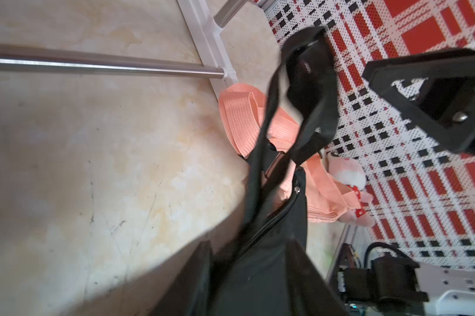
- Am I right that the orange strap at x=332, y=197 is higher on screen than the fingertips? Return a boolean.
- true
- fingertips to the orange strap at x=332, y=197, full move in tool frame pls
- 6.9 in right, 7.7 in down and 9.8 in forward
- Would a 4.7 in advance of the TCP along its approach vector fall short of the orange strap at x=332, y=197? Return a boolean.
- true
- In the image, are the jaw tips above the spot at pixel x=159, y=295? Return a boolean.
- true
